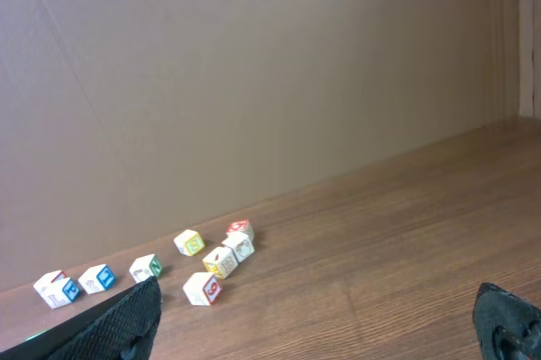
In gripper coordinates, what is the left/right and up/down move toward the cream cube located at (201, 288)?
142 mm to the left / 214 mm down
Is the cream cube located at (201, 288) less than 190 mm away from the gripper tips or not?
No
